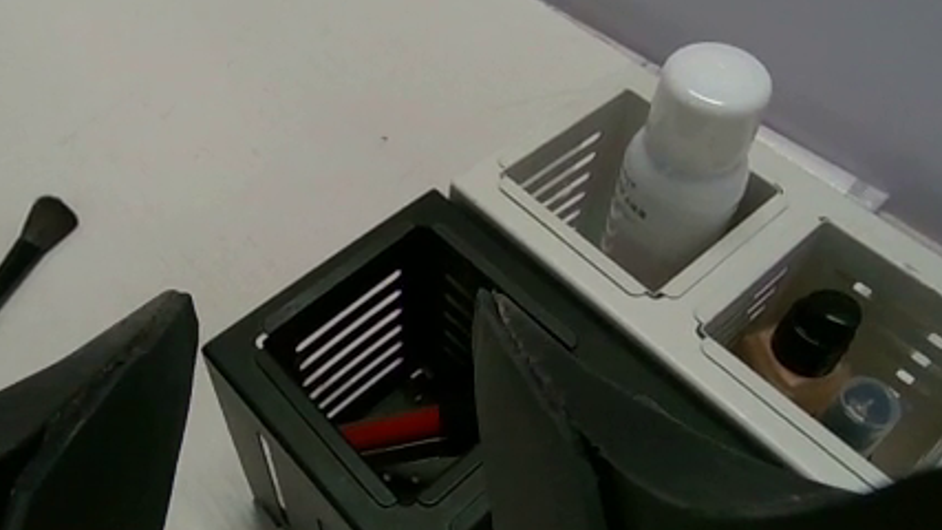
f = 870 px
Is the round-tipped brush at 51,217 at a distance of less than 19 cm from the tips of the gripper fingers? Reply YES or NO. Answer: NO
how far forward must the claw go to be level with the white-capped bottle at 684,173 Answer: 11.9 cm
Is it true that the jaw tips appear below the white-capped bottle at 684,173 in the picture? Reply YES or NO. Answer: YES
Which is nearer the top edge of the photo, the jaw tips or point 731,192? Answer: point 731,192
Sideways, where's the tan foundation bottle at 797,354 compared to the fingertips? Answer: 15.9 cm right
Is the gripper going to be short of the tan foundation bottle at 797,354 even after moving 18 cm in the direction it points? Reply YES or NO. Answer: NO
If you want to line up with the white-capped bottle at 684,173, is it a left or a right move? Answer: right
